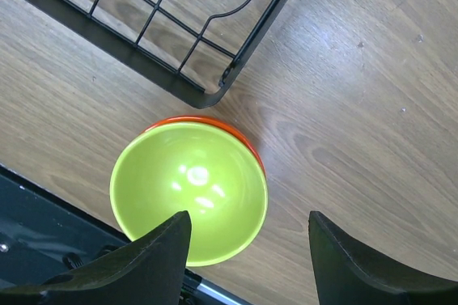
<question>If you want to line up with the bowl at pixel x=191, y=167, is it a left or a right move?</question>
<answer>Left.</answer>
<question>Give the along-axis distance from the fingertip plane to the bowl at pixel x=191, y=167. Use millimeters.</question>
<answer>95 mm.</answer>
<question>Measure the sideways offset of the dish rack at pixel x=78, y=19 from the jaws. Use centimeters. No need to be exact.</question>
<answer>11 cm left.</answer>
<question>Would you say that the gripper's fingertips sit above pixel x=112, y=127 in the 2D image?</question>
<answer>No.</answer>
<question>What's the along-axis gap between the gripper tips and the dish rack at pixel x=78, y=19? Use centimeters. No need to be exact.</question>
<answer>13 cm.</answer>
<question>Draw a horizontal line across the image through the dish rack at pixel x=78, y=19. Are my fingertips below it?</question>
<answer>Yes.</answer>
